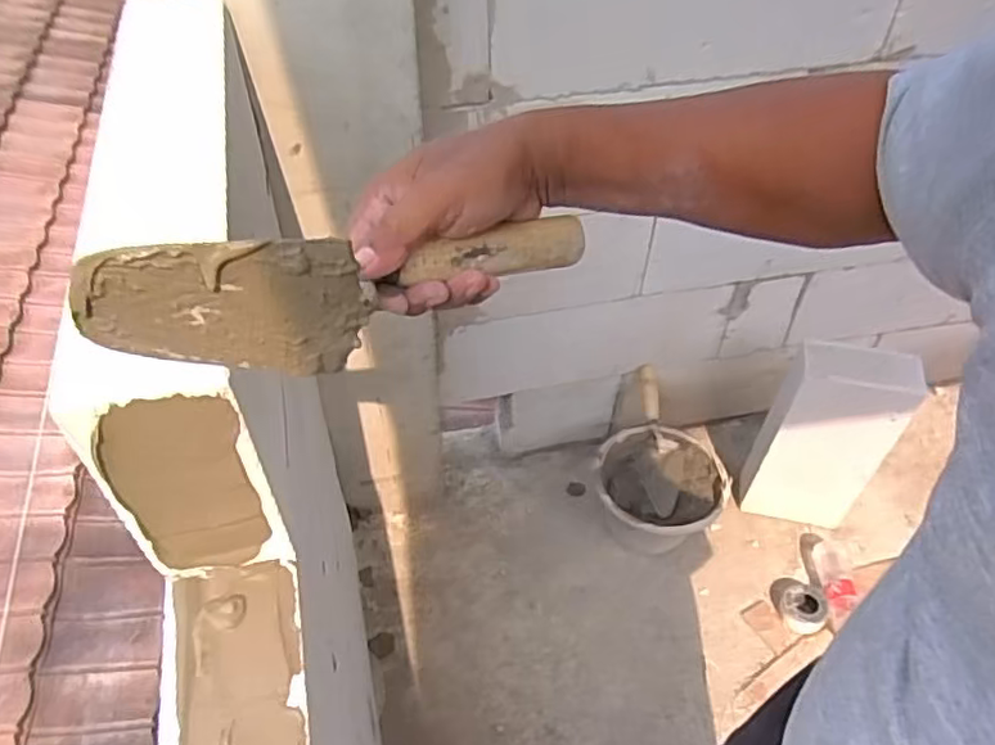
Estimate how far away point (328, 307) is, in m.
0.391
